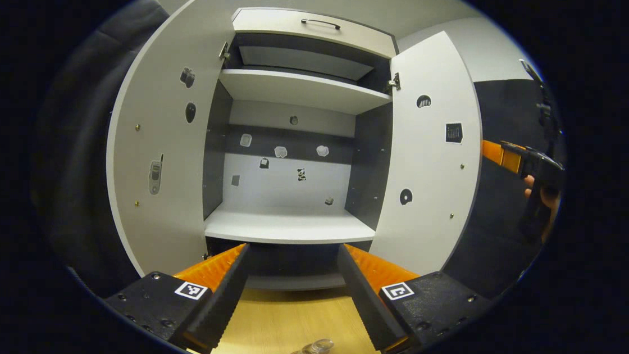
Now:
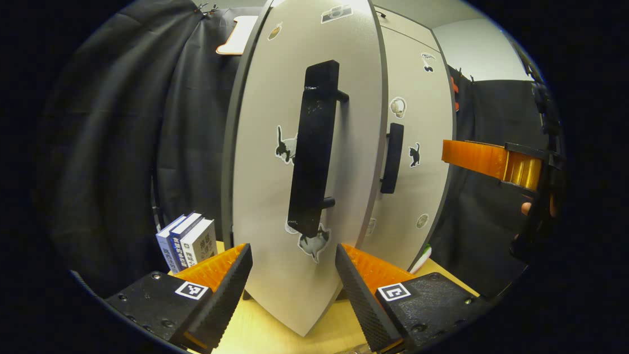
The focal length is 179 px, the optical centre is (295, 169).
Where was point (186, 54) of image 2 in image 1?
hidden
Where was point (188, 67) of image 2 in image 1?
hidden
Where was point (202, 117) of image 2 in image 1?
hidden
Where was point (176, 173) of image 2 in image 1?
hidden
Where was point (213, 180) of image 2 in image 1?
hidden
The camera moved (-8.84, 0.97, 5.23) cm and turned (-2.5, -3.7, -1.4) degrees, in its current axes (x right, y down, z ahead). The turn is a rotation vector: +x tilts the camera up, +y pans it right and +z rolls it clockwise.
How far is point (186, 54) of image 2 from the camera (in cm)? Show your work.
Match in image 1: hidden, so can't triangulate
Depth ≈ 50.0 cm
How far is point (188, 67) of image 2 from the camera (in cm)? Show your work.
Match in image 1: hidden, so can't triangulate
Depth ≈ 52.9 cm
